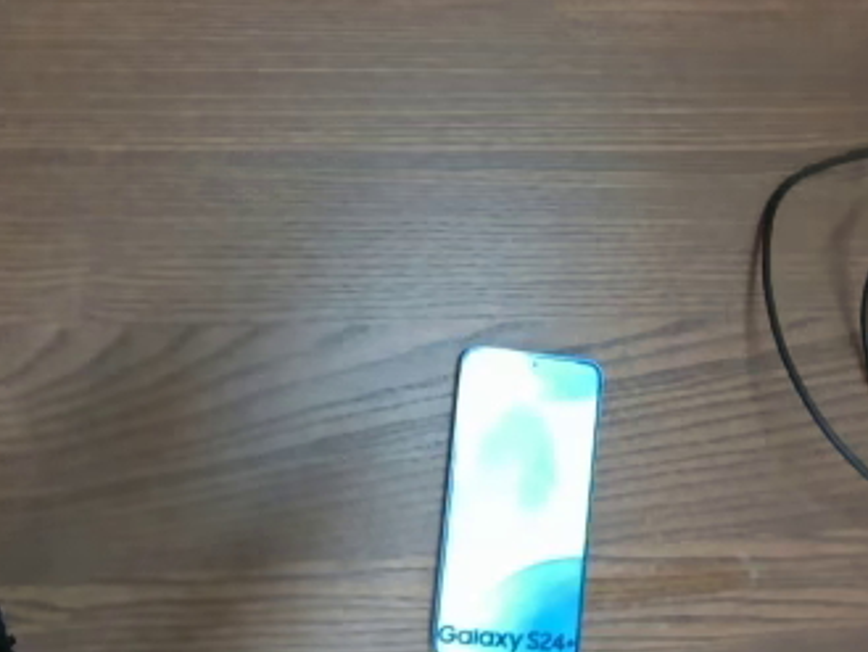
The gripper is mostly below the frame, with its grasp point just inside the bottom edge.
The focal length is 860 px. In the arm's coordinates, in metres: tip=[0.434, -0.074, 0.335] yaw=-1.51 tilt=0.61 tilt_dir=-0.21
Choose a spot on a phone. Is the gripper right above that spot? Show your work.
Phone: pixel (528, 394)
Spot straight below the gripper: (298, 494)
Error right in the image ≈ 0.116 m
Error up in the image ≈ 0.052 m
Image right, in the arm's axes = (cos(yaw), sin(yaw)) = (cos(-1.51), sin(-1.51)) = (0.061, -0.998)
Image up, in the arm's axes = (-sin(yaw), cos(yaw)) = (0.998, 0.061)
Move = error right · image right + error up · image up = 0.116 · (0.061, -0.998) + 0.052 · (0.998, 0.061) = (0.059, -0.113) m
Target = tip + move = (0.434, -0.074) + (0.059, -0.113) = (0.493, -0.187) m
Length of the move = √(0.059² + (-0.113)²) = 0.127 m
Lined up (within 0.02 m)? 0.127 ≥ 0.02, so no
